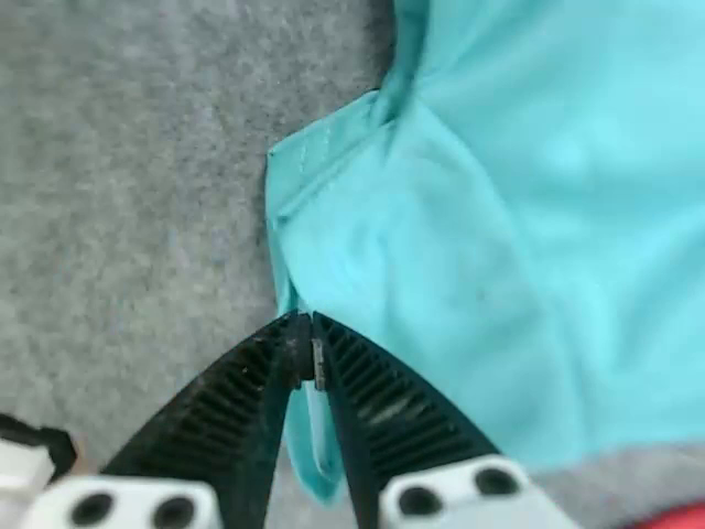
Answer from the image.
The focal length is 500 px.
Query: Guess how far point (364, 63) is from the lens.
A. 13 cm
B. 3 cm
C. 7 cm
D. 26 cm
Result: A
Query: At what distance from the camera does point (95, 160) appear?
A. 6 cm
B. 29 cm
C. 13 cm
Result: C
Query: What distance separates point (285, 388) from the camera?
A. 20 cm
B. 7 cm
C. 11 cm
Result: C
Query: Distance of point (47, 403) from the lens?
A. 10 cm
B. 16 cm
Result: B
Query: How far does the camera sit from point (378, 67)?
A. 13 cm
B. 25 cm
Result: A
